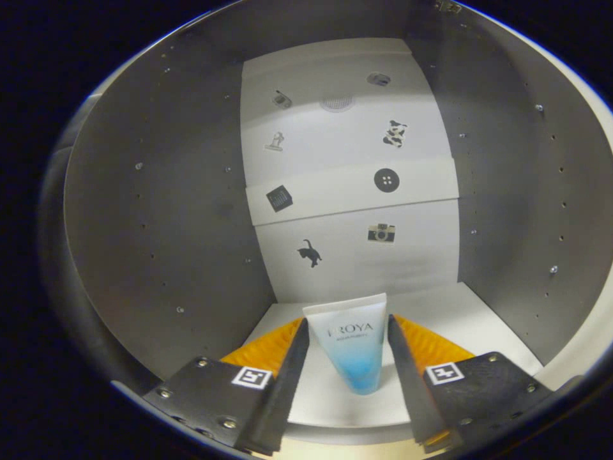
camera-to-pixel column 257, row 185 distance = 34 centimetres.
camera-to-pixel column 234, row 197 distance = 31 centimetres.
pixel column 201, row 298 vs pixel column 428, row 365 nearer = Pixel column 428, row 365.
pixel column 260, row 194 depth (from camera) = 34 centimetres.
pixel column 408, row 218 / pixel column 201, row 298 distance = 31 centimetres.
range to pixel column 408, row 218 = 30 centimetres.
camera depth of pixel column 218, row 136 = 27 centimetres.
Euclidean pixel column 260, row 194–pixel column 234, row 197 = 5 centimetres.
